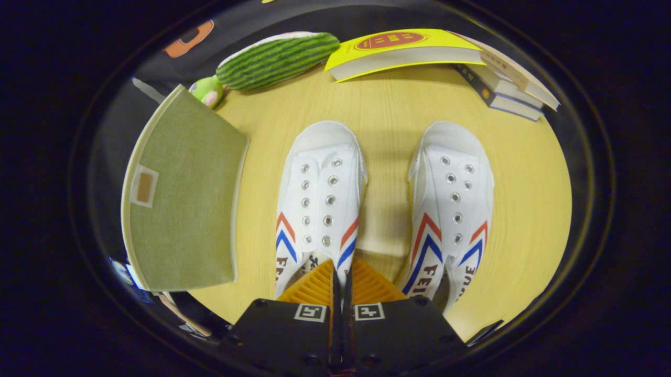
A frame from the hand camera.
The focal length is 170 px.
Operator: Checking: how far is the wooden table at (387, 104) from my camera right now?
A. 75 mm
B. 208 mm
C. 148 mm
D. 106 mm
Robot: B. 208 mm
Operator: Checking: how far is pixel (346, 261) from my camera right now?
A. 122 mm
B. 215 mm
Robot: A. 122 mm
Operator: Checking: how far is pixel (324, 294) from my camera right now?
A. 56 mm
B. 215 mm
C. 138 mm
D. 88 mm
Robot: D. 88 mm
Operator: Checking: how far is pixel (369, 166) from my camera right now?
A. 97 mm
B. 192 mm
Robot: B. 192 mm
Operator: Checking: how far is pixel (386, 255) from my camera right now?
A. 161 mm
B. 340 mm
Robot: A. 161 mm
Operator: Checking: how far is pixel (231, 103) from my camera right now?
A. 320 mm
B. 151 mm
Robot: A. 320 mm
